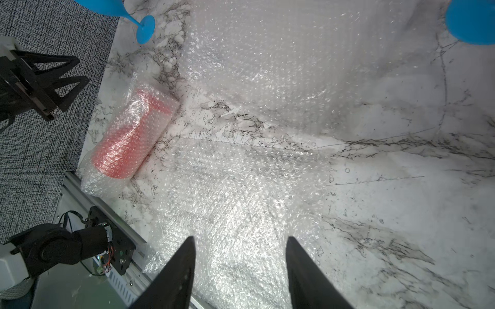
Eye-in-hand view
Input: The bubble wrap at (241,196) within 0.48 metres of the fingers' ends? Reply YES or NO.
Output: YES
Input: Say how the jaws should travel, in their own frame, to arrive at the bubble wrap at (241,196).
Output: left by 0.002 metres, down by 0.111 metres and forward by 0.170 metres
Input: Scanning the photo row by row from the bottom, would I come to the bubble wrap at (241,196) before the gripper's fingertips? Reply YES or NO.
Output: NO
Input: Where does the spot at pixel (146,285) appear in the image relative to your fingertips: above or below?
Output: below
